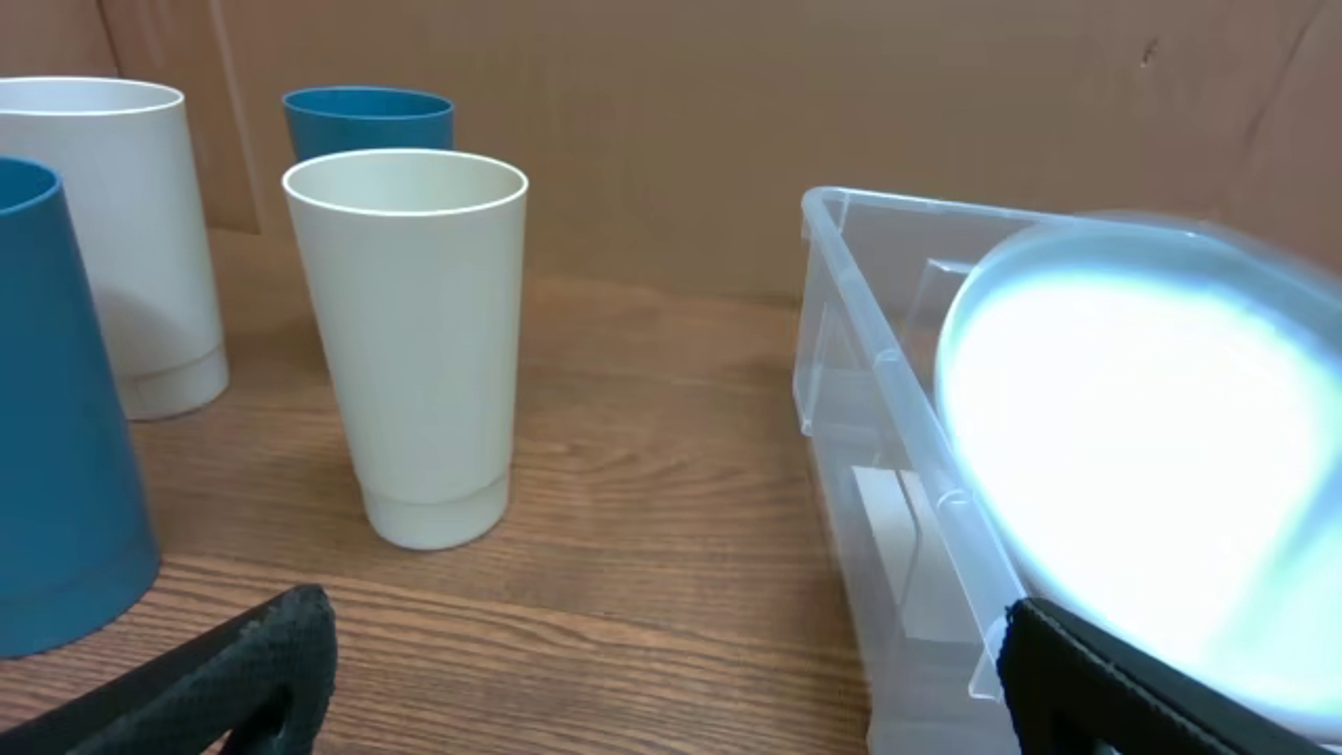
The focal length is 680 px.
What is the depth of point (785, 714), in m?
0.268
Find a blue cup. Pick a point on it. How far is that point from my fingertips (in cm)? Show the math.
Where the fingertips would meet: pixel (667, 620), depth ~ 9.5 cm
Blue cup: pixel (403, 126), depth ~ 35.2 cm
Ahead = object depth - fingertip depth = 35.2 - 9.5 = 25.7 cm
Right of the fingertips ~ -14.0 cm
Down from the fingertips ~ -16.5 cm
Total distance = sqrt(ahead**2 + right**2 + down**2) = sqrt(25.7**2 + (-14.0)**2 + (-16.5)**2) = 33.6 cm
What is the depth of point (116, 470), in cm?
25.9
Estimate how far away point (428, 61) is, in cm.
54.1
